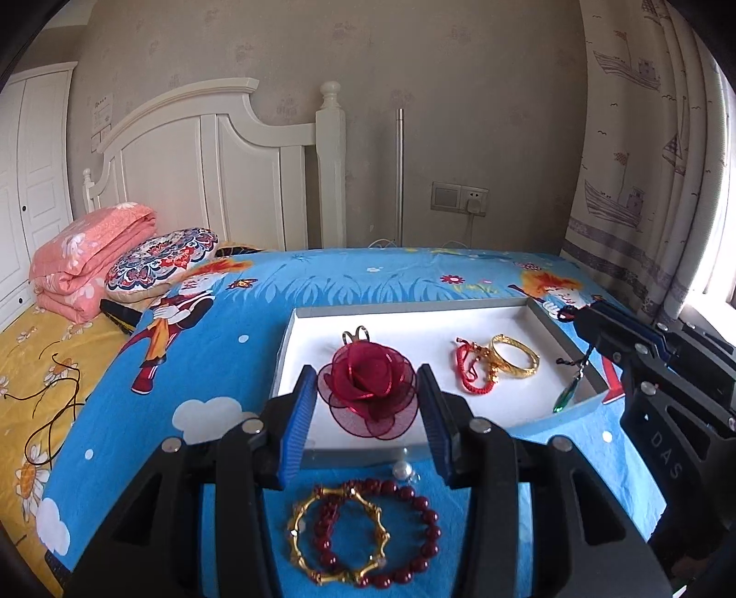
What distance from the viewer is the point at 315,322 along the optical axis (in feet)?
1.01

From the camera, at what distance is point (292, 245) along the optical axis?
916mm

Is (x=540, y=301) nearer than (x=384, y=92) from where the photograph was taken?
Yes

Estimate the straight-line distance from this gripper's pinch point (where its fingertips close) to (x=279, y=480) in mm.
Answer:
73

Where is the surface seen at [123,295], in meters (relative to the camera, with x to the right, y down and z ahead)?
(-0.603, -0.019, 0.512)

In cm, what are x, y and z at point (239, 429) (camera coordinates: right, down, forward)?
(-3.8, 3.8, 7.2)

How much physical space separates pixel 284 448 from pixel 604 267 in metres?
0.71

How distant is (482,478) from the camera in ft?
0.18

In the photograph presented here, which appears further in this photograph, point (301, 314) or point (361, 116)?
point (361, 116)

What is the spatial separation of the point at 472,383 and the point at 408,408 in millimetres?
161

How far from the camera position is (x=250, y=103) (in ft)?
2.32

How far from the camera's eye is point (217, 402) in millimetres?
223

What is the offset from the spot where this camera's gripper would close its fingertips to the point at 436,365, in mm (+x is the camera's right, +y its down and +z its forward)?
(68, 27, 138)

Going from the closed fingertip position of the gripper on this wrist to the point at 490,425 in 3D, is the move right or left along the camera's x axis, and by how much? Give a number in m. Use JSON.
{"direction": "right", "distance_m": 0.037}

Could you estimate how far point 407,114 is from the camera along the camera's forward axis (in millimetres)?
698

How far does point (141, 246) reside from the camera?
0.66 m

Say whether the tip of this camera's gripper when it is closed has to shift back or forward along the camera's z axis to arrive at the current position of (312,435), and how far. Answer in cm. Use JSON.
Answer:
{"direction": "forward", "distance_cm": 7.1}

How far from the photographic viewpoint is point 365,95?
682 millimetres

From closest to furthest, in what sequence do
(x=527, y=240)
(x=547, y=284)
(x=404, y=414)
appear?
(x=404, y=414)
(x=547, y=284)
(x=527, y=240)

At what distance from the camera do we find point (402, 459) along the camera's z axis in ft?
0.58

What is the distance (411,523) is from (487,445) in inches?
5.01

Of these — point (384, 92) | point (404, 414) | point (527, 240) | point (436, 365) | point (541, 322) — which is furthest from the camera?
point (527, 240)

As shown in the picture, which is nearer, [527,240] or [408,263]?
[408,263]

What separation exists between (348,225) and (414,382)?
0.84 metres

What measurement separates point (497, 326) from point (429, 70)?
2.535 feet

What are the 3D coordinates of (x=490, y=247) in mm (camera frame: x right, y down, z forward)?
(402, -181, 855)

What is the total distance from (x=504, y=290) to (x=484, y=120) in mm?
596
